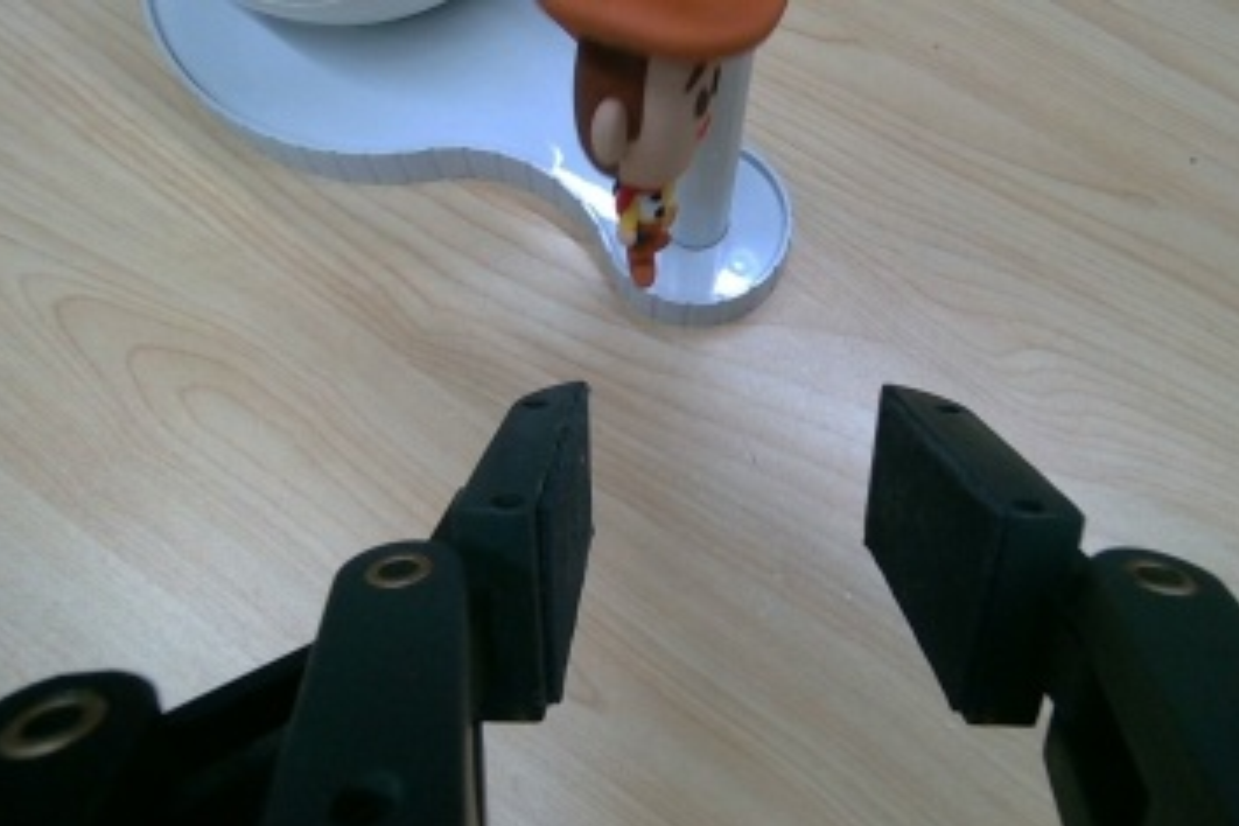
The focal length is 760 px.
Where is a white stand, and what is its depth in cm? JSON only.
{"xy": [428, 96], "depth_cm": 23.9}
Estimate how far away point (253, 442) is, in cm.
22.0
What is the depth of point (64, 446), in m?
0.219
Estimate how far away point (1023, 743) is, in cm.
20.4
